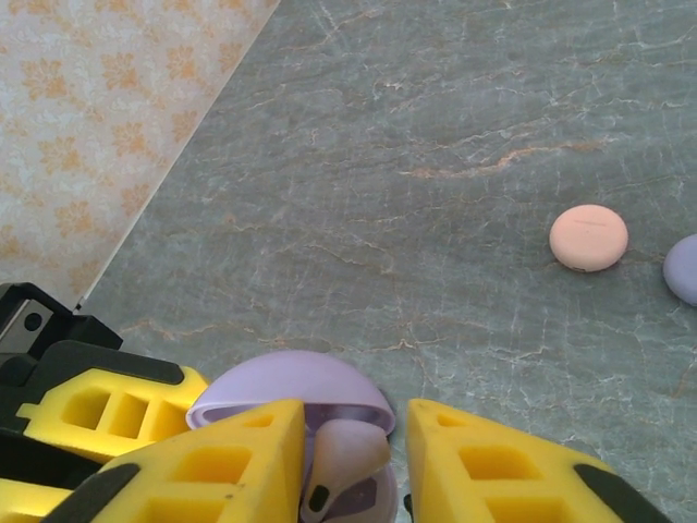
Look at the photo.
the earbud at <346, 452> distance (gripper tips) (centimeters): 0.8
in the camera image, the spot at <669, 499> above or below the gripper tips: below
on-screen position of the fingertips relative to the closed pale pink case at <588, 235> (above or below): below
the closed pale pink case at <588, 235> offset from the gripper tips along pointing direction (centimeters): 20.5
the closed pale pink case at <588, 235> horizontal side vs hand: right
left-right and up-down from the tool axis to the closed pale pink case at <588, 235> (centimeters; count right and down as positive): 16.5, 4.3
